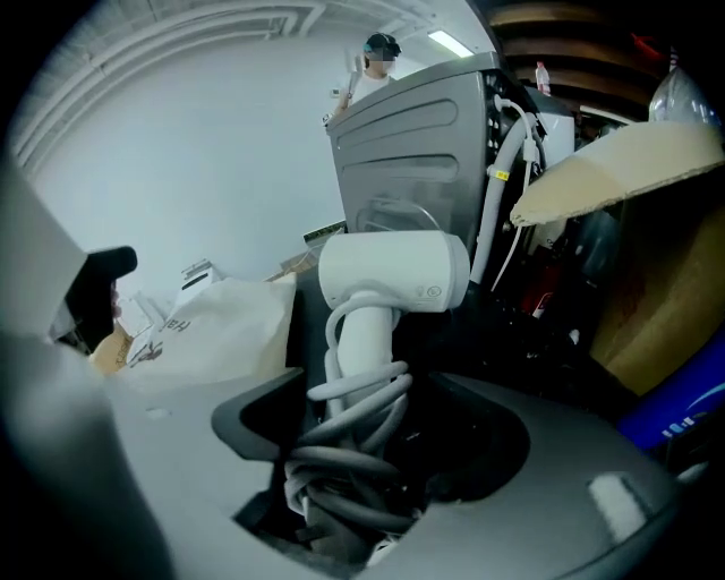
**Question:** Please report the distance between the lens and the point at <457, 172>.
**Answer:** ~0.229 m

**Question:** Distance from the point at <448, 288> to the white plastic hair dryer at <394, 269>?
**Answer:** ~0.041 m

**Question:** Measure the straight-line distance from the point at <229, 375> to the point at <215, 263>.
**Answer:** ~1.946 m

**Question:** Can you tell how far the white plastic hair dryer at <394, 269> is from the camera?
**Answer:** ~0.118 m

**Question:** Identify whichever of the point at <442, 167> and the point at <229, 375> lies farther from the camera.
**Answer:** the point at <442, 167>

**Question:** Distance of the point at <412, 242> from the lens?
**Answer:** ~0.125 m

